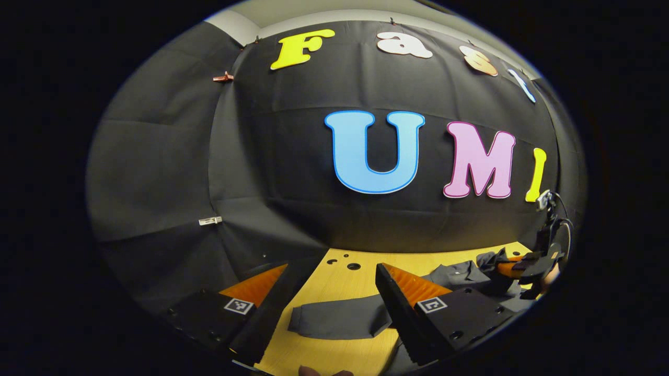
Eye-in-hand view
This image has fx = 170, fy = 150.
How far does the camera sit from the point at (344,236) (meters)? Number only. 0.686
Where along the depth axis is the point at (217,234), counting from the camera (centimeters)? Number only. 52.4
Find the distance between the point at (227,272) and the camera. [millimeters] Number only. 511
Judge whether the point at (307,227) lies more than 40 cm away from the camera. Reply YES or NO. YES
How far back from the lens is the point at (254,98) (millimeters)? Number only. 536
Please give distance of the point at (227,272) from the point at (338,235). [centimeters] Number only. 52.4
